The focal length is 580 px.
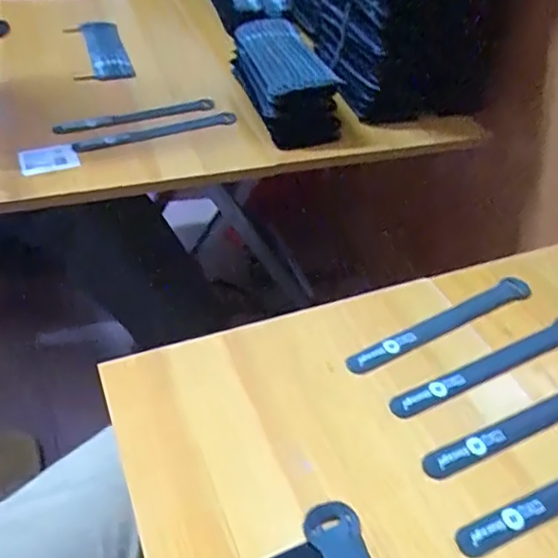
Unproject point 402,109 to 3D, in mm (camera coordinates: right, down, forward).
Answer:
(162, -223, 763)

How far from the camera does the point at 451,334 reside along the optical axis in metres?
0.492

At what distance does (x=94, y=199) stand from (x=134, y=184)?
4.5cm

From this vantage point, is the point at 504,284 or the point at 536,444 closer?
the point at 536,444

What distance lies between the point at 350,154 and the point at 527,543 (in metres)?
0.465

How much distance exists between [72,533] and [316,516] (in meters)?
0.172

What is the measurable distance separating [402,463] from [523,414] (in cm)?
10.7

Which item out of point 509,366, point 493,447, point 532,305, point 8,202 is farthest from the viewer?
point 8,202

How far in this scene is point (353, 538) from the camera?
0.358 m

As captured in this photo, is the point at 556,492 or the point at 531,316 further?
the point at 531,316

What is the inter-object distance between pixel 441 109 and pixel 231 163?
309mm

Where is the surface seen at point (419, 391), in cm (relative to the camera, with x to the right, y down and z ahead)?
(10.6, 8.5, 44.1)

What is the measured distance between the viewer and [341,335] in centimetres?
47.3

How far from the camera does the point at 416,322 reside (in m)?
0.494

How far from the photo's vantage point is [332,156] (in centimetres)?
69.0

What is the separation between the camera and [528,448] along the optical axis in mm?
412

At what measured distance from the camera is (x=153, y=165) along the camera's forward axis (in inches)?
24.37

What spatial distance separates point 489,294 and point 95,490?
365 millimetres

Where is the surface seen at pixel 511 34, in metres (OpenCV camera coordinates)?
(0.285, -0.300, 0.713)

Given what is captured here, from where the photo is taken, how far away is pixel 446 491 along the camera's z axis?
1.256 ft

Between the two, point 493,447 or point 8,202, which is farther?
point 8,202

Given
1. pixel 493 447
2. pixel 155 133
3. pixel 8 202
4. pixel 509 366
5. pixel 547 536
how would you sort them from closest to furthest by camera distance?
pixel 547 536
pixel 493 447
pixel 509 366
pixel 8 202
pixel 155 133

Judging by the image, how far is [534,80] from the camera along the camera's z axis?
0.750 meters
